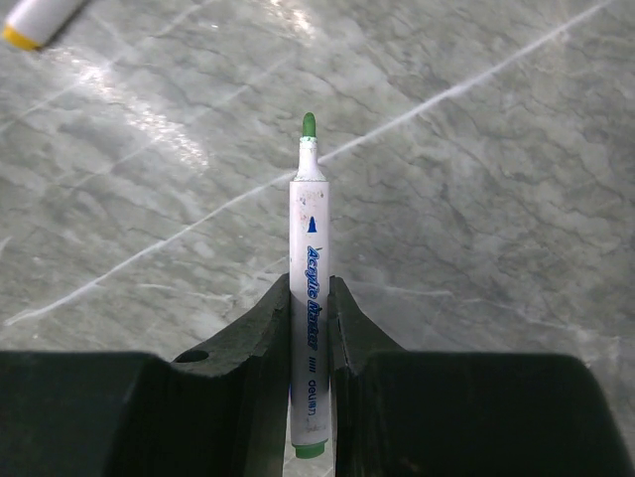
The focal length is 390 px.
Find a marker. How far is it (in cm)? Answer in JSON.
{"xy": [310, 209], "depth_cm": 11.2}
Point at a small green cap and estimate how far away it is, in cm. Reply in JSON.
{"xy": [312, 451], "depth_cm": 12.4}
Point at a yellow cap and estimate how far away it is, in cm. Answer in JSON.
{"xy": [18, 40], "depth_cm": 15.0}
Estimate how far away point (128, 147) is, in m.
0.17
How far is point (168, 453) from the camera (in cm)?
4.1
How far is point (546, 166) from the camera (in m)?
0.17
